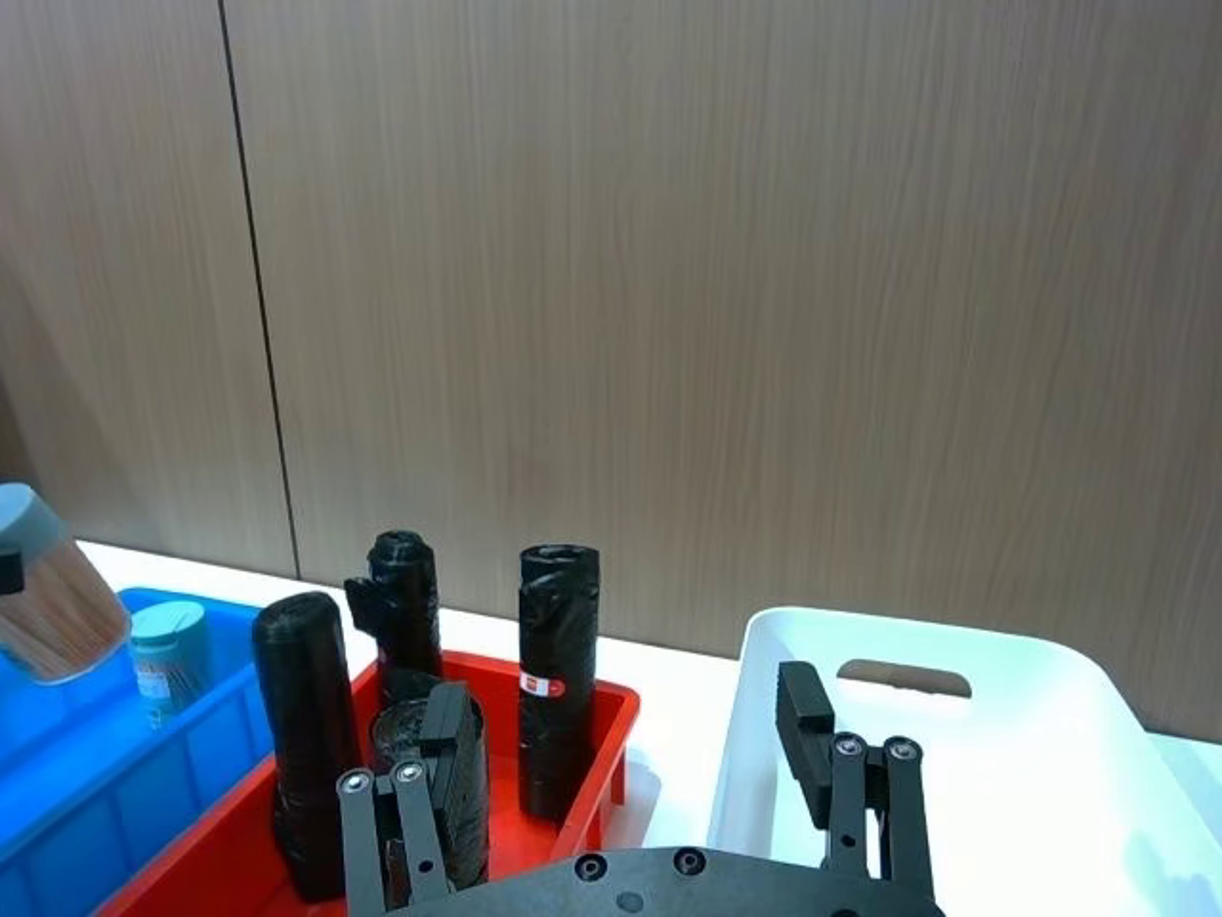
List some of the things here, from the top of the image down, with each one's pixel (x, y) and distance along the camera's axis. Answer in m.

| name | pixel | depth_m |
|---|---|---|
| black plastic bag roll | [560, 583] | 0.412 |
| black plastic bag roll | [398, 604] | 0.441 |
| black plastic bag roll | [298, 640] | 0.351 |
| blue plastic bin | [90, 793] | 0.374 |
| white plastic bin | [1045, 793] | 0.434 |
| red plastic bin | [228, 864] | 0.363 |

